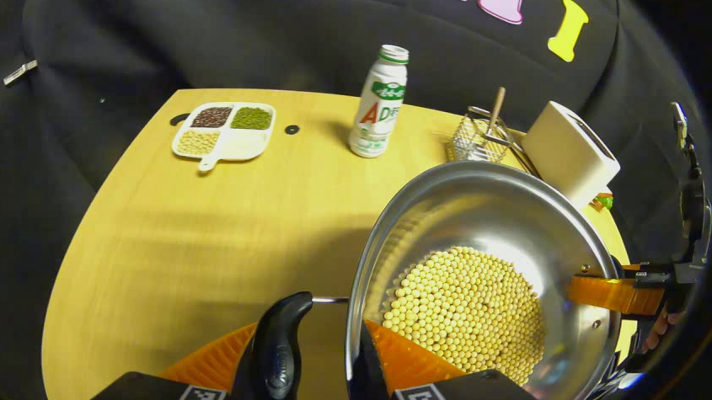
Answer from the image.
point-to-point distance the spot at (420, 354)–the spot at (468, 344) (centimetres)	12
point-to-point distance the spot at (396, 370)–the spot at (434, 340) (centimetres)	11
point-to-point distance the spot at (373, 266)–the spot at (161, 229) (centimetres)	29
the spot at (161, 229) z-depth (centimetres)	27
the spot at (373, 266) range from camera (centimetres)	13
range to the spot at (434, 340) (centimetres)	17
more distant: the spot at (468, 344) or the spot at (407, 392)	spot at (468, 344)
